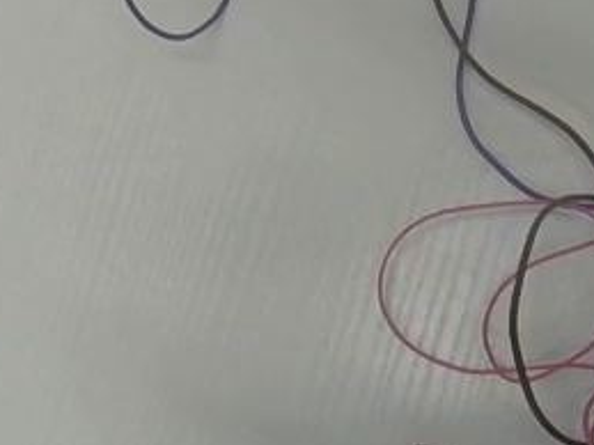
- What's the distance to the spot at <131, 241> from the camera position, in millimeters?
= 310
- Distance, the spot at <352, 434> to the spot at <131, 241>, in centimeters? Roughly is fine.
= 10
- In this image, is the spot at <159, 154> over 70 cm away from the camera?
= no
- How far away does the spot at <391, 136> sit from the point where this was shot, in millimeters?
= 292
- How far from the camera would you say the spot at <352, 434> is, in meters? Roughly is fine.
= 0.28
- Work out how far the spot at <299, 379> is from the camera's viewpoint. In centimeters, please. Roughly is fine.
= 29
